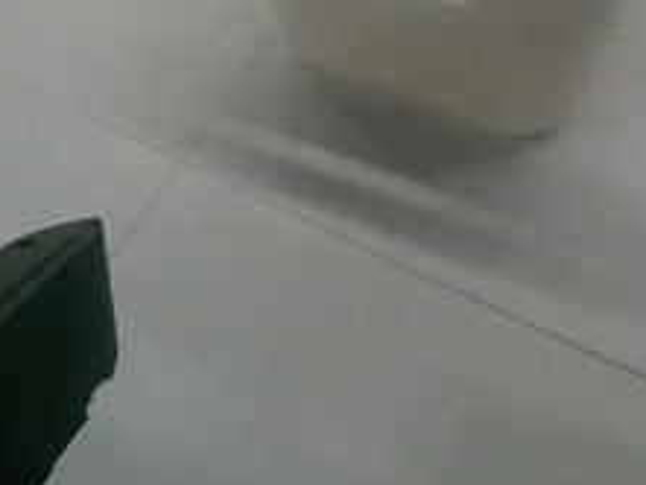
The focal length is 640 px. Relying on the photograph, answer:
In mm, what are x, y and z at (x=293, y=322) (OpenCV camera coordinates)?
(-7, 20, 163)

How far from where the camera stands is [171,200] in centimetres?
18.3

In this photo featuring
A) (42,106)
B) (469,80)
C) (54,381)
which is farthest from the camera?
(42,106)

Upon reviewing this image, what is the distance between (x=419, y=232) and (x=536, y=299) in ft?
0.112

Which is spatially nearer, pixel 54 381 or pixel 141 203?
pixel 54 381

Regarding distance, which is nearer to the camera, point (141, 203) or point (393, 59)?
point (393, 59)

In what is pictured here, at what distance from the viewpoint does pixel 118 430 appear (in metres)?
0.160

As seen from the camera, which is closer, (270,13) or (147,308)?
(147,308)

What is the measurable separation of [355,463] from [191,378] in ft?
0.149

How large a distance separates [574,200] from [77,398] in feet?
0.427

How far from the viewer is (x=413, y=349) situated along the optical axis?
15.6 cm

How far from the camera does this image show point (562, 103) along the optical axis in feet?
0.512

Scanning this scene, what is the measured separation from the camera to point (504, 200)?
16.7 centimetres

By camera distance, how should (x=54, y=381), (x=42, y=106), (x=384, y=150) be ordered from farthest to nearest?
1. (x=42, y=106)
2. (x=384, y=150)
3. (x=54, y=381)

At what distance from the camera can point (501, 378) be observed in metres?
0.150

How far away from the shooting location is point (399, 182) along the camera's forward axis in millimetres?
174

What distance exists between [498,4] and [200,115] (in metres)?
0.101

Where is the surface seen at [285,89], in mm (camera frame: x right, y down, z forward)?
(-11, -47, 191)

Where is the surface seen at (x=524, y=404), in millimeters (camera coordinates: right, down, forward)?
(47, 38, 147)

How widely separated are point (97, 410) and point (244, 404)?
0.037 m

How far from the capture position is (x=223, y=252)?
0.174 meters

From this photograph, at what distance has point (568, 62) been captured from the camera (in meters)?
0.137

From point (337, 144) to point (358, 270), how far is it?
0.127ft
